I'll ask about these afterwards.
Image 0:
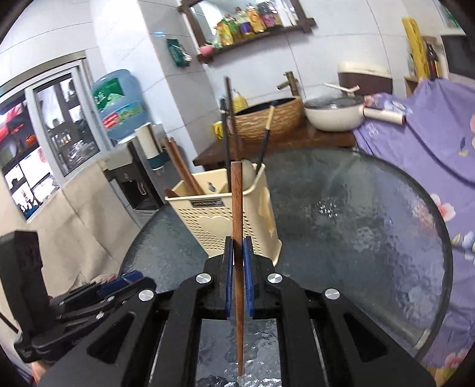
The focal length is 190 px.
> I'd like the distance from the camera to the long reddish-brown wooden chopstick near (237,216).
121 mm
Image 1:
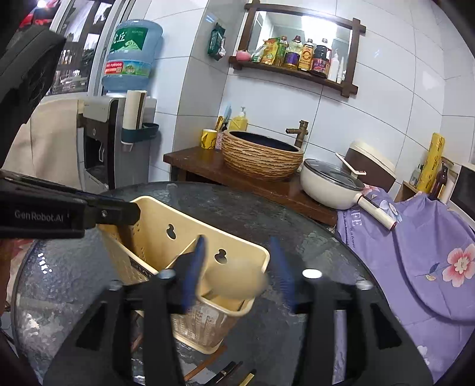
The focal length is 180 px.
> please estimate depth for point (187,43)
632 mm
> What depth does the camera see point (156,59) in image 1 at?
712 mm
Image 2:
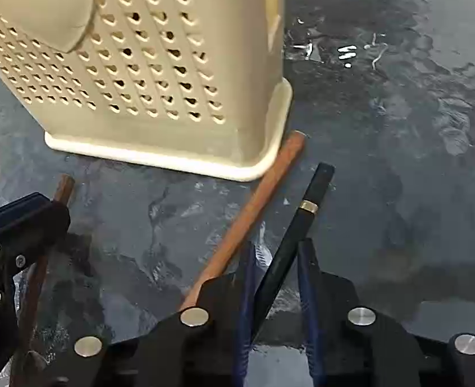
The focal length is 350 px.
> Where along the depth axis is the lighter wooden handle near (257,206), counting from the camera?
139 mm
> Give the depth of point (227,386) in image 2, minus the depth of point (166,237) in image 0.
-396 mm
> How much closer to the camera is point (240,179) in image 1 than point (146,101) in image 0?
203 mm
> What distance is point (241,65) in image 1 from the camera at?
921 mm
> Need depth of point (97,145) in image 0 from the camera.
937 mm
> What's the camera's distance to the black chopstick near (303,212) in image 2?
140 mm
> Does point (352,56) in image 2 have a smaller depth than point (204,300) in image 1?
no
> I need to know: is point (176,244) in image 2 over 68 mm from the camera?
yes
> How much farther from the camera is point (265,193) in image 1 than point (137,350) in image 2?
595 mm
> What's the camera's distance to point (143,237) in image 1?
184 mm
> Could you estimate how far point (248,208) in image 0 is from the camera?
222 mm
